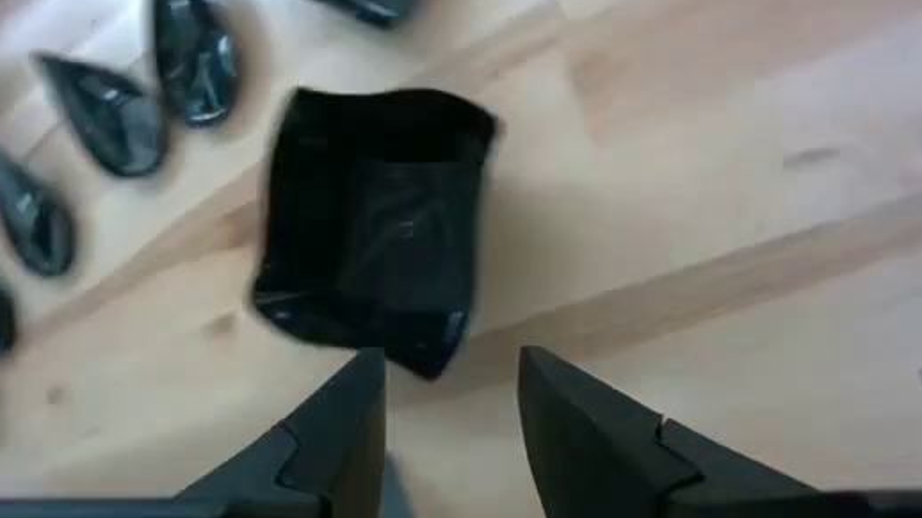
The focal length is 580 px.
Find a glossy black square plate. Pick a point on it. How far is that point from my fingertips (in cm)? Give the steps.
Where the fingertips would meet: pixel (465, 377), depth ≈ 10.9 cm
Glossy black square plate: pixel (374, 225), depth ≈ 22.7 cm
Ahead = object depth - fingertip depth = 22.7 - 10.9 = 11.8 cm
Right of the fingertips ≈ -2.4 cm
Down from the fingertips ≈ -4.0 cm
Distance = √(ahead² + right² + down²) = √(11.8² + (-2.4)² + (-4.0)²) = 12.7 cm
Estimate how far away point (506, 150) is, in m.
0.201
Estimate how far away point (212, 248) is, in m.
0.271
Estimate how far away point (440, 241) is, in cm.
21.3
